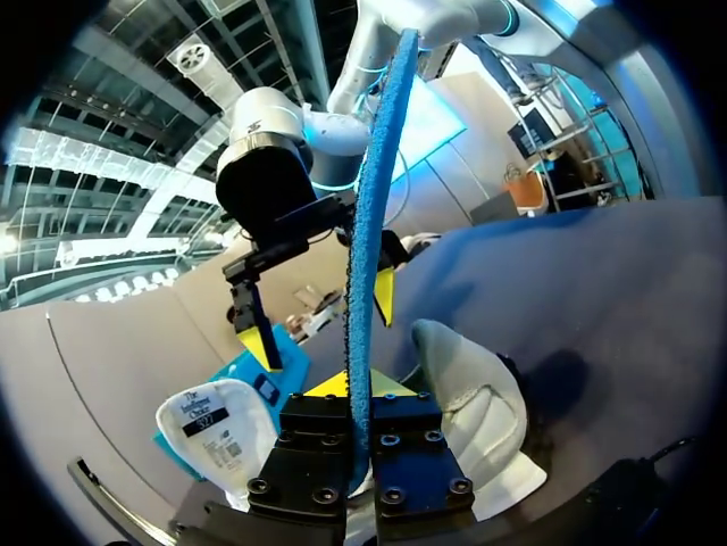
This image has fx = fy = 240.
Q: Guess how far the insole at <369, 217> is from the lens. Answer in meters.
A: 0.064
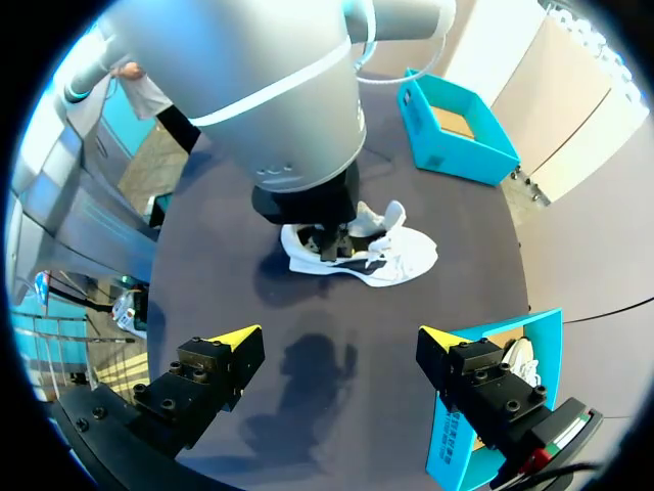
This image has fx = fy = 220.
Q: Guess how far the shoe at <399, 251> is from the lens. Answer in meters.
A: 0.363
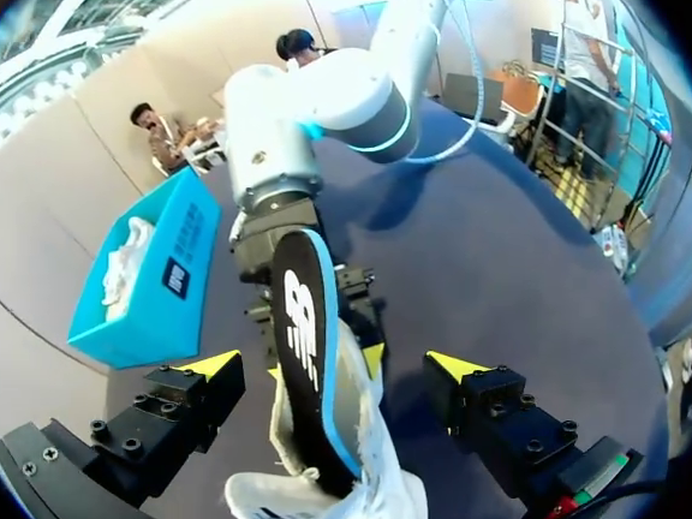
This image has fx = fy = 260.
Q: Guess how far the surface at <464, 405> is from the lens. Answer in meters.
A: 0.066
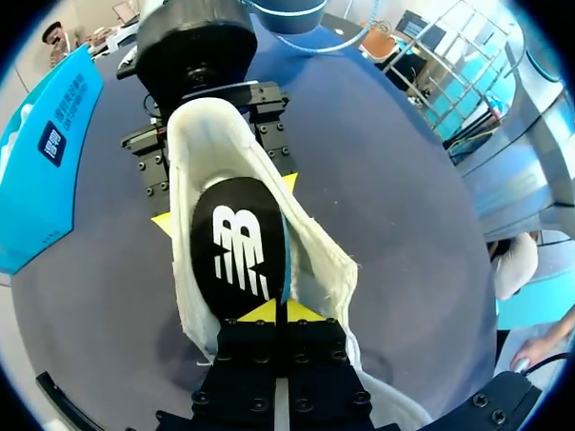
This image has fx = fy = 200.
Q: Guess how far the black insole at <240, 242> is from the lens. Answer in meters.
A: 0.108
